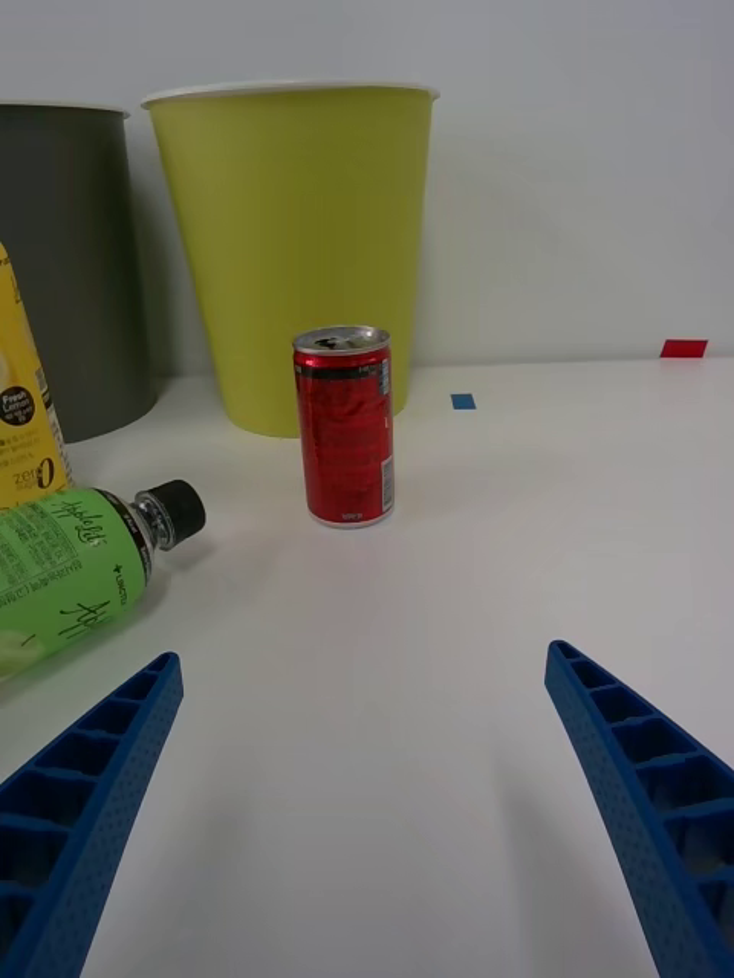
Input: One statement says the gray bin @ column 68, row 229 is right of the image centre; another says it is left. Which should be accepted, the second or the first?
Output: the second
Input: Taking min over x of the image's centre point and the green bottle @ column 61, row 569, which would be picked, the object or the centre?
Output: the object
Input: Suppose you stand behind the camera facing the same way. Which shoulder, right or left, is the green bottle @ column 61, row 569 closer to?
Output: left
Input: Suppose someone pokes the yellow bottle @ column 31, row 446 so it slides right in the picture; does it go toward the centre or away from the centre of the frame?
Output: toward the centre
